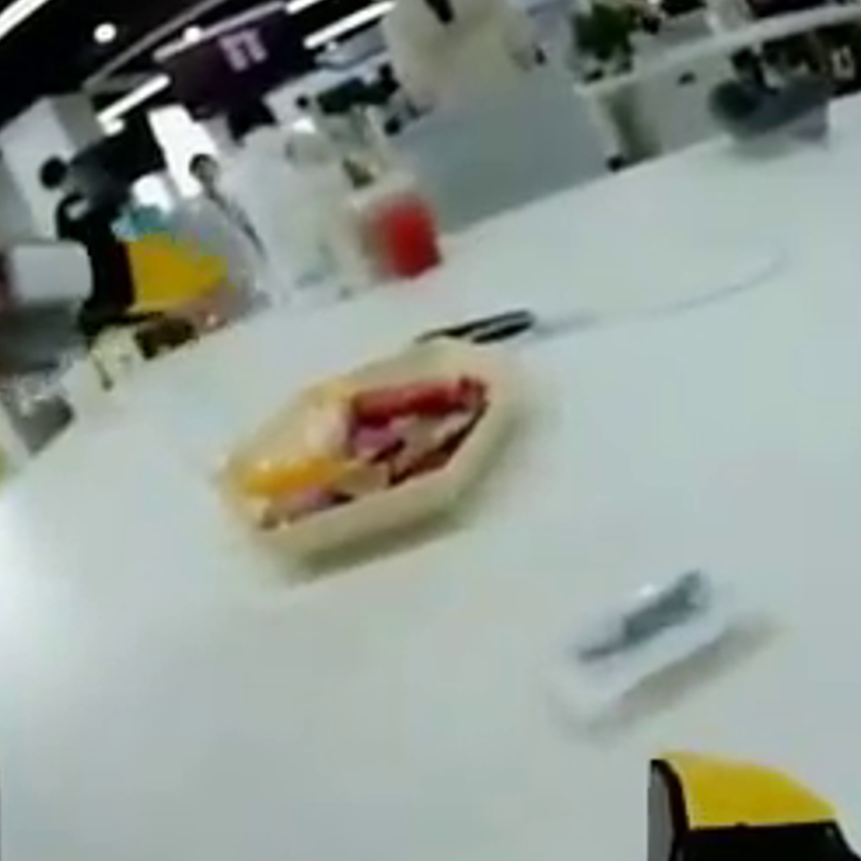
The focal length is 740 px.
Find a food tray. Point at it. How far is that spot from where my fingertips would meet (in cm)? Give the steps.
Where the fingertips would meet: pixel (387, 726), depth ≈ 12.8 cm
Food tray: pixel (386, 516), depth ≈ 37.7 cm
Forward = object depth - fingertip depth = 37.7 - 12.8 = 24.9 cm
Right of the fingertips ≈ 2.0 cm
Down from the fingertips ≈ -0.8 cm
Total distance = √(forward² + right² + down²) = √(24.9² + 2.0² + (-0.8)²) = 25.0 cm
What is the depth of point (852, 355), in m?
0.319
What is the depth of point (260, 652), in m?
0.354
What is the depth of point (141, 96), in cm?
511.6
